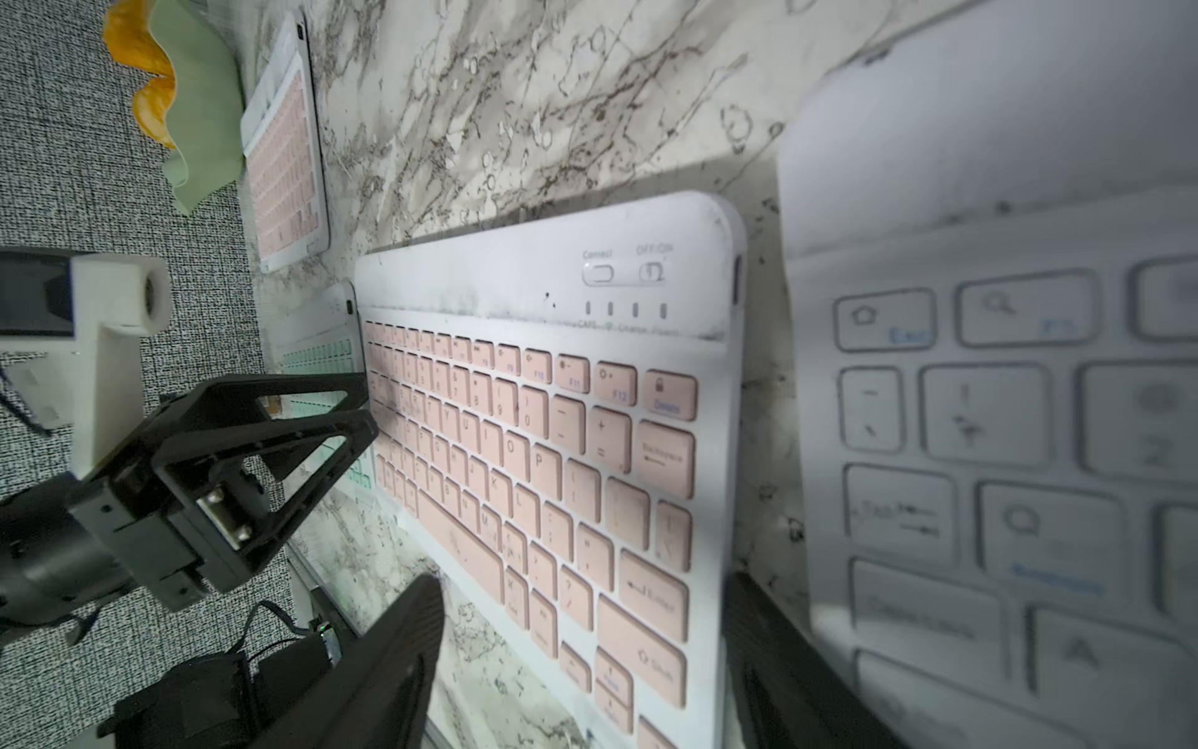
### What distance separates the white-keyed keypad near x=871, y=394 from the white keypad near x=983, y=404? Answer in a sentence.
Taking depth into account, the white-keyed keypad near x=871, y=394 and the white keypad near x=983, y=404 are 15 mm apart.

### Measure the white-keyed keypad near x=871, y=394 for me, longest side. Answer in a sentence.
Based on the photo, the length of the white-keyed keypad near x=871, y=394 is estimated at 14 mm.

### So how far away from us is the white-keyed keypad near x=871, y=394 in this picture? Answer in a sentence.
The white-keyed keypad near x=871, y=394 appears at a camera distance of 77 mm.

